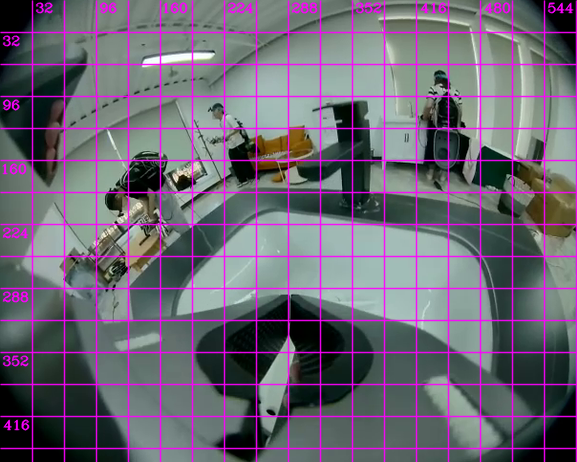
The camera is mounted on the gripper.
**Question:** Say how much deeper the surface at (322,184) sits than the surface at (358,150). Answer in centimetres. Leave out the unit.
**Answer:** 178.0

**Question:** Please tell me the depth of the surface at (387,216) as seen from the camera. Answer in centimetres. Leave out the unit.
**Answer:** 20.3

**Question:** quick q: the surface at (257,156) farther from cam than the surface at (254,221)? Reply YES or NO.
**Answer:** YES.

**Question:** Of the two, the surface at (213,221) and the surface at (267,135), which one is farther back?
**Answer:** surface at (267,135)

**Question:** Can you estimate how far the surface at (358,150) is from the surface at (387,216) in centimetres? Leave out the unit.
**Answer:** 11.5

